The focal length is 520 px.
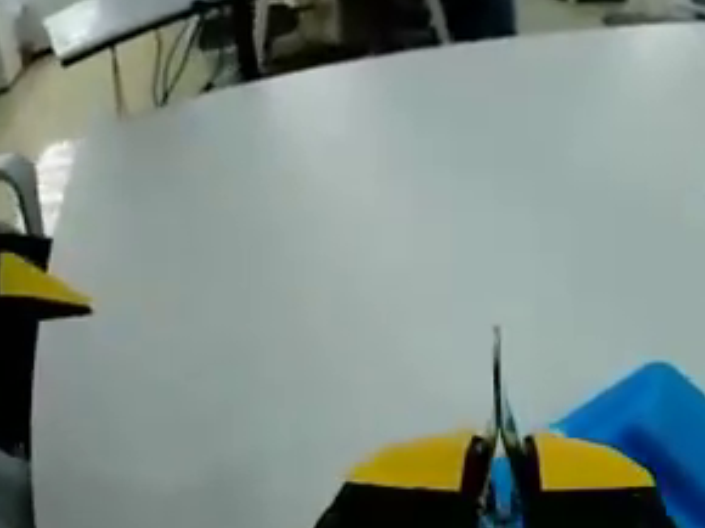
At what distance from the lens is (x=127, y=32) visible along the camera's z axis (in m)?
0.575

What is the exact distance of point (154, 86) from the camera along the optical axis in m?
2.689

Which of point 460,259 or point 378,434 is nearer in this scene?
point 378,434

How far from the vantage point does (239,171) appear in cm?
48.6

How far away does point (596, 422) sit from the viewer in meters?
0.217

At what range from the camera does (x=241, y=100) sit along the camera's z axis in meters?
0.608

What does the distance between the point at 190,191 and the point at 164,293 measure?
13.2 cm

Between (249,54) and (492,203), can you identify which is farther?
(249,54)

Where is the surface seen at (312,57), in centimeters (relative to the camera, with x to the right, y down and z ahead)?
(-22.0, -93.5, 225.5)

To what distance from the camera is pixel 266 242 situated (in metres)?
0.403

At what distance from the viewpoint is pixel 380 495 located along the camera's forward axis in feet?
0.268

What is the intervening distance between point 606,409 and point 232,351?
0.223 m

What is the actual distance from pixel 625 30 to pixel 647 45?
8.0 centimetres

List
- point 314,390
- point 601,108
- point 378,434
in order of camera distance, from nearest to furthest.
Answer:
point 378,434, point 314,390, point 601,108

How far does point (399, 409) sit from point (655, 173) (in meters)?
0.331

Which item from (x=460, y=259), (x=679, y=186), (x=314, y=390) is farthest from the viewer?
(x=679, y=186)

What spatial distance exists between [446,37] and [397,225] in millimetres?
1995

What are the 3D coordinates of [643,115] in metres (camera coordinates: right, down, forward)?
(0.329, -0.167, 0.502)

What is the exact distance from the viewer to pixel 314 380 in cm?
30.3

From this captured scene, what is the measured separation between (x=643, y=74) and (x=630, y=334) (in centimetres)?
48.6

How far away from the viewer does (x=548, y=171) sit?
0.435 metres

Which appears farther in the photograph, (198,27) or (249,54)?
(198,27)

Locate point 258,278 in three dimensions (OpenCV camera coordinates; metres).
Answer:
(-0.069, 0.012, 0.373)
